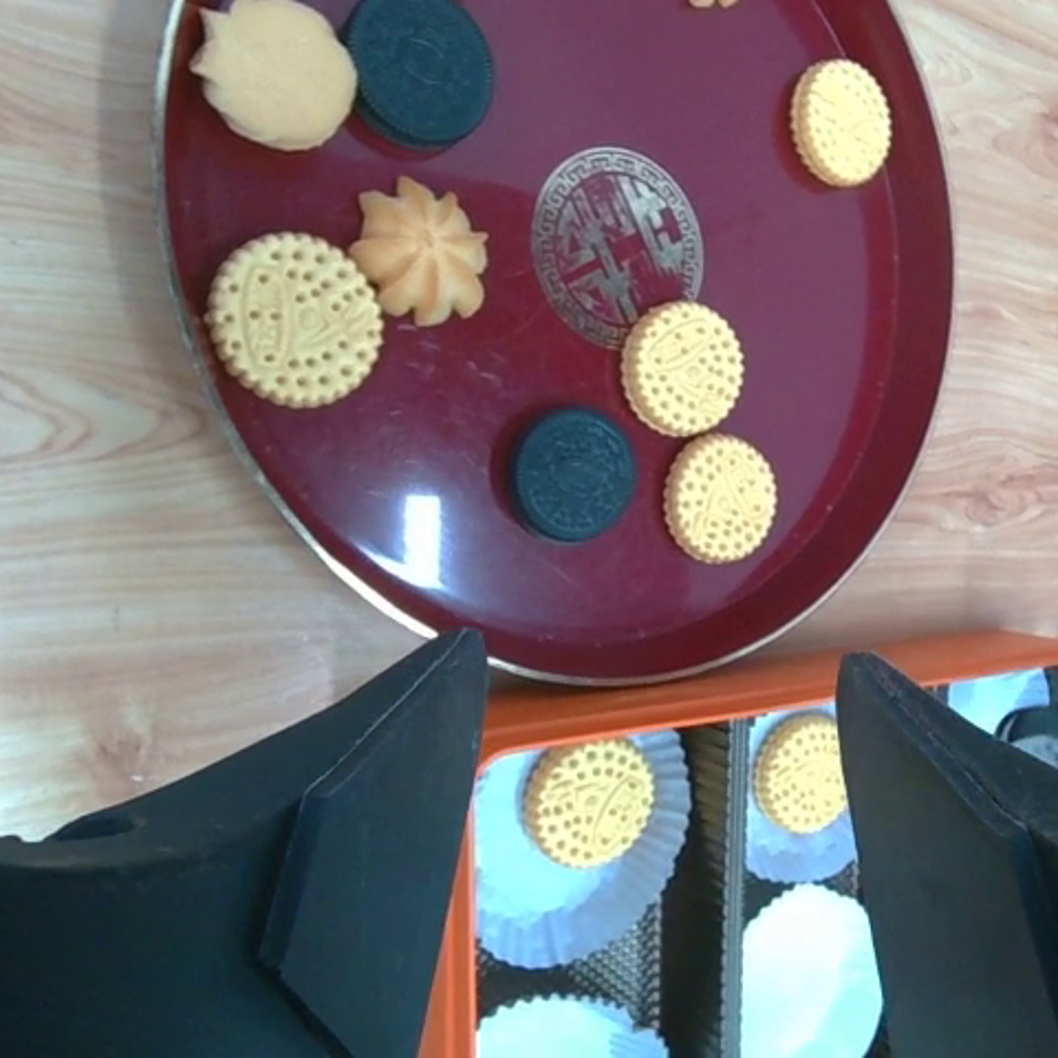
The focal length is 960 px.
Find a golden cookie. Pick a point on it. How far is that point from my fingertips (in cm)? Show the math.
Where the fingertips would meet: pixel (656, 657), depth ≈ 14.9 cm
Golden cookie: pixel (296, 320), depth ≈ 26.9 cm
Forward = object depth - fingertip depth = 26.9 - 14.9 = 12.0 cm
Right of the fingertips ≈ -10.3 cm
Down from the fingertips ≈ -8.0 cm
Straight-line distance = √(forward² + right² + down²) = √(12.0² + (-10.3)² + (-8.0)²) = 17.7 cm
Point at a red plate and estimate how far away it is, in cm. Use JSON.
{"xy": [646, 82], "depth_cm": 33.8}
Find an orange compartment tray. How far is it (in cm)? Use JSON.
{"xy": [543, 717], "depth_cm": 29.1}
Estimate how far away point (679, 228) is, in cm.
35.0
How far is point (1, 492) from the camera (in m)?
0.246
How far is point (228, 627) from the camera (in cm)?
27.9
